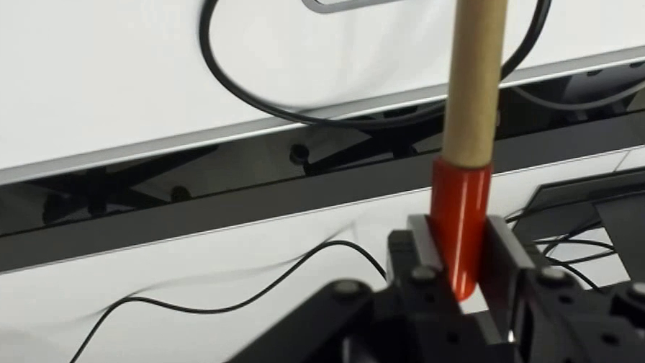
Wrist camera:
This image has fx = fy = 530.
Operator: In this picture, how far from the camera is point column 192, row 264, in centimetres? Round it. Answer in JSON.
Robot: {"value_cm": 66}
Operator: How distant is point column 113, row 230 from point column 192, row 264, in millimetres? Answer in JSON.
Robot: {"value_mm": 108}
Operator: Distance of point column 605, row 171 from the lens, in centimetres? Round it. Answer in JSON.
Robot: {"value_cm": 61}
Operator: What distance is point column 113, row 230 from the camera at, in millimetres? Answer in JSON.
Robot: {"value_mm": 591}
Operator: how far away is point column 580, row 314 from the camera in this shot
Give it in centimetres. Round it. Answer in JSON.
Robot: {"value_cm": 10}
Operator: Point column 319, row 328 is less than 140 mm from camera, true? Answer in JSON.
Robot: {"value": true}
